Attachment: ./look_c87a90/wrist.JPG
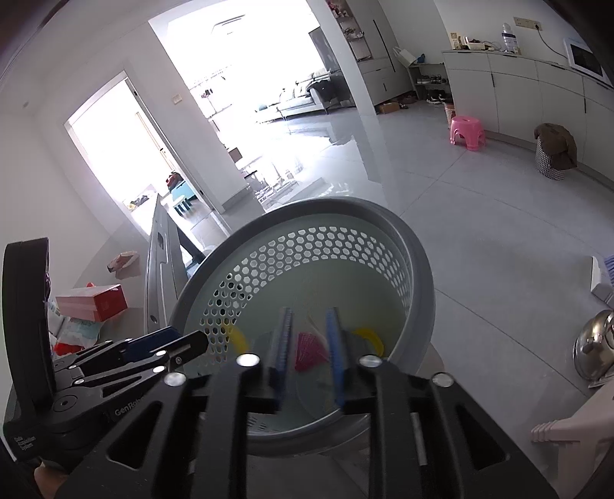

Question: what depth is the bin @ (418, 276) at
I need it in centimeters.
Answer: 14.6

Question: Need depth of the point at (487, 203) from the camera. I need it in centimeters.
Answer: 103.6

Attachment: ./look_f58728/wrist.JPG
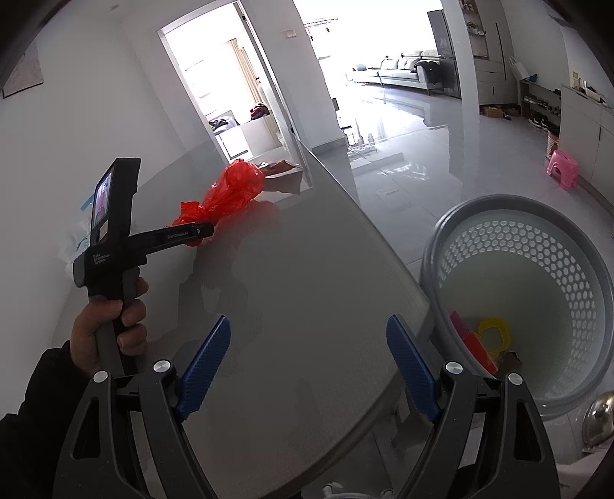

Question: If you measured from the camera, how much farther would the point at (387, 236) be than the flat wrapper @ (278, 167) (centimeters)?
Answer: 90.8

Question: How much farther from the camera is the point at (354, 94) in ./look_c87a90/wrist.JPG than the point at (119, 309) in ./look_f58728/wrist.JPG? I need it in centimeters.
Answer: 260.5

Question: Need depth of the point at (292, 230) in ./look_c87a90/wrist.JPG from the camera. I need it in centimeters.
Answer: 29.8

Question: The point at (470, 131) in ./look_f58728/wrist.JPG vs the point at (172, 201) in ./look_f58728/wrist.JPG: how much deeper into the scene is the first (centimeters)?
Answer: 130.9

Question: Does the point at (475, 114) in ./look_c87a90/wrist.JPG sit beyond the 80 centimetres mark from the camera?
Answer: yes

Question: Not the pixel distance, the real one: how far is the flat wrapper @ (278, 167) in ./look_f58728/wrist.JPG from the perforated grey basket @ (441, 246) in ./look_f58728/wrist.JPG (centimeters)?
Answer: 25.8

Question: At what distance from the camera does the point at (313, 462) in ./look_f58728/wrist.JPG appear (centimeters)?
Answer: 10.8

